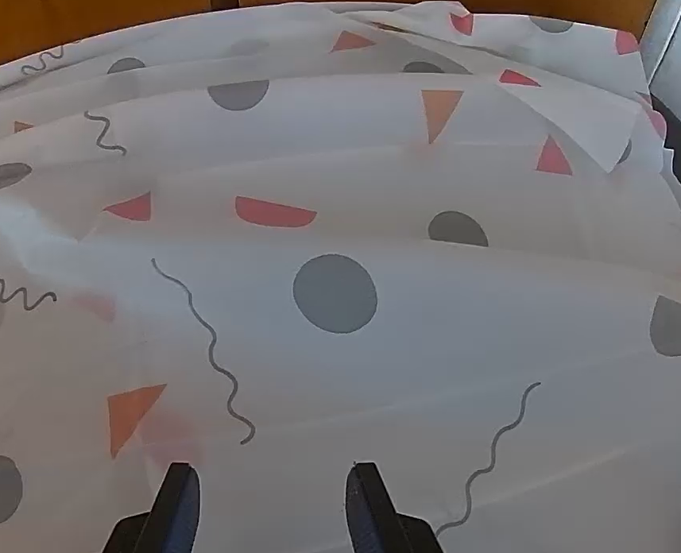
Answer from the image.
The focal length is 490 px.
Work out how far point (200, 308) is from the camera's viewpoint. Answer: Point (200, 308) sits about 7.6 in away.
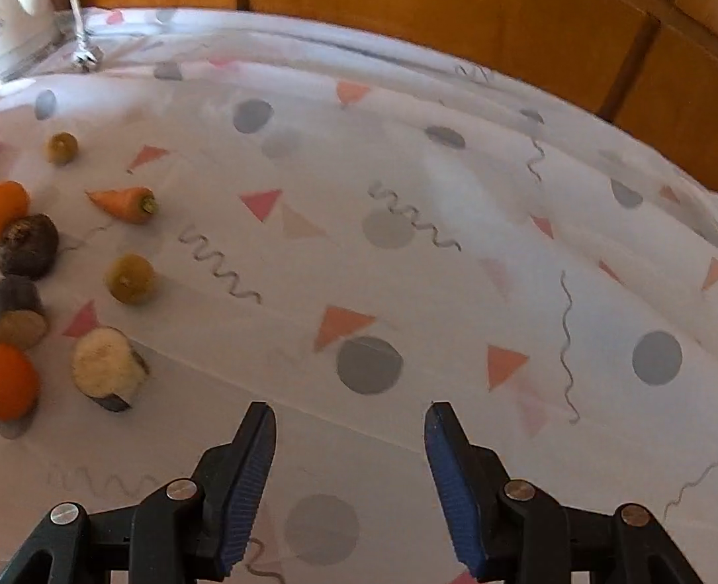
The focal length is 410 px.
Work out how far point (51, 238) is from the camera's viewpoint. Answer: Point (51, 238) sits about 7.5 in away.
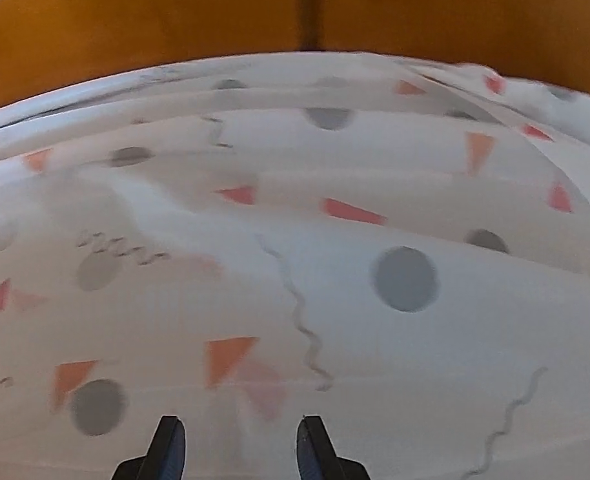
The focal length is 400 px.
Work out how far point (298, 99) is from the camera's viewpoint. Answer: Point (298, 99) sits about 12.1 in away.
